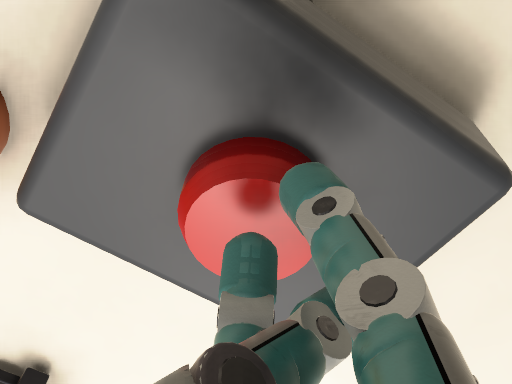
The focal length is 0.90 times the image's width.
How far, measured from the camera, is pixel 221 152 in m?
0.15

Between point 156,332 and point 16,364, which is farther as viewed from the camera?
point 16,364

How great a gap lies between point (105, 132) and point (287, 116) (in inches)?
2.39

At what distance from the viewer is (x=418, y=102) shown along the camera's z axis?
0.15m

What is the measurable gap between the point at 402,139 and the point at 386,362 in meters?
0.10

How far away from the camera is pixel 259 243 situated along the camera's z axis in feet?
0.41

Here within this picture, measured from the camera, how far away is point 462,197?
0.16m

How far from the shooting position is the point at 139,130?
153mm

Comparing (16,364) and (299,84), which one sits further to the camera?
(16,364)

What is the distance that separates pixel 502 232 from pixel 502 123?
0.206 feet

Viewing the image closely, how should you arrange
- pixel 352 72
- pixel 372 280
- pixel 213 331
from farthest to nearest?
pixel 213 331 > pixel 352 72 > pixel 372 280

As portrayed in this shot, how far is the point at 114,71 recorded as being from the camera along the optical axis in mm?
142

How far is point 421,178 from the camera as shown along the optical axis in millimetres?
159

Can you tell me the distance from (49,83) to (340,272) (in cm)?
16.7

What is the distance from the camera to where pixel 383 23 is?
0.587 feet

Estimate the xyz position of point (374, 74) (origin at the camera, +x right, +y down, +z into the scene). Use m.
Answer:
(0.037, -0.037, 0.144)

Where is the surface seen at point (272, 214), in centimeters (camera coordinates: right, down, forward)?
(0.5, 0.7, 14.6)

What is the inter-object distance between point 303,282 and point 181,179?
6.7 centimetres

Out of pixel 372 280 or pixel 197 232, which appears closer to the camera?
pixel 372 280

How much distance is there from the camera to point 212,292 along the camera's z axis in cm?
19.5

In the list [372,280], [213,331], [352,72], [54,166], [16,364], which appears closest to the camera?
[372,280]

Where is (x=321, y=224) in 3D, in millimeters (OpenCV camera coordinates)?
(13, 7, 94)

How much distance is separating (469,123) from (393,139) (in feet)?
0.17
